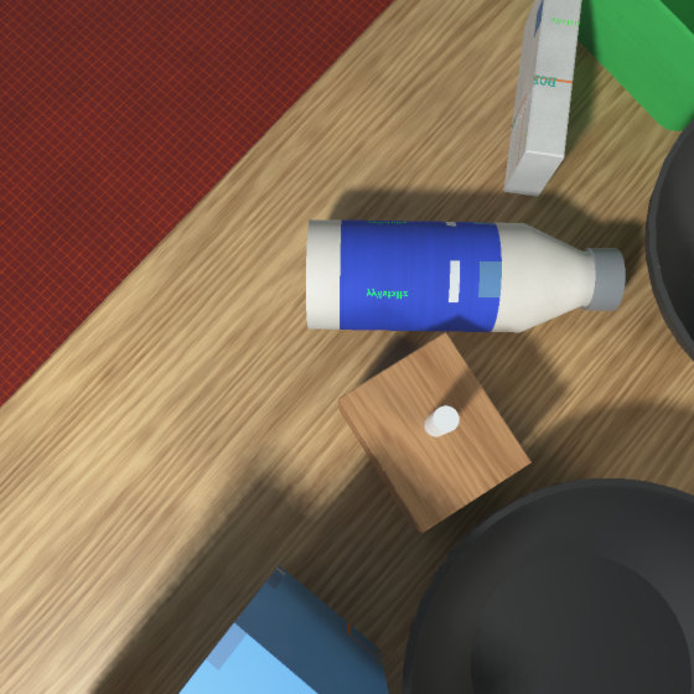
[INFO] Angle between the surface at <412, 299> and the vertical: 51 degrees
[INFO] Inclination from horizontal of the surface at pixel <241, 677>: 0 degrees
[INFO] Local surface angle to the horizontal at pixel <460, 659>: 34 degrees
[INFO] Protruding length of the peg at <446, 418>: 0.03 m
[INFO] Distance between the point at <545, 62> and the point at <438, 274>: 0.12 m
